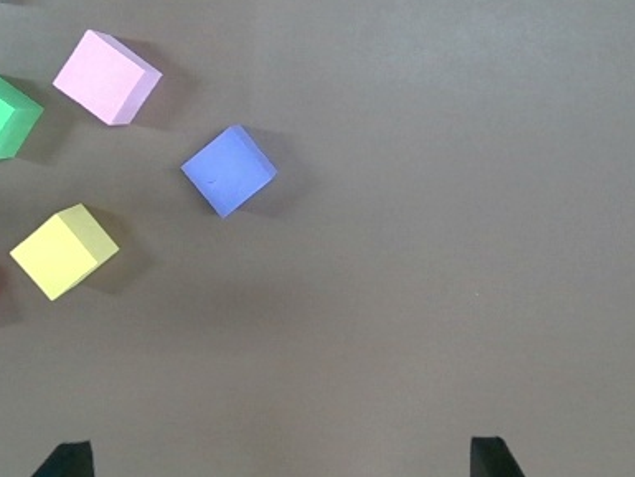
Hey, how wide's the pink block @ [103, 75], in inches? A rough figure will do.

~3 in.

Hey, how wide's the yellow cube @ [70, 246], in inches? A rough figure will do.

~3 in.

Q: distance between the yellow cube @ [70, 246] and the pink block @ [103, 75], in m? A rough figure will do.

~0.16 m.

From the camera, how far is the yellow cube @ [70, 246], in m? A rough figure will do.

~0.59 m.

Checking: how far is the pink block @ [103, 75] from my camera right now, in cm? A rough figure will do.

~56 cm.

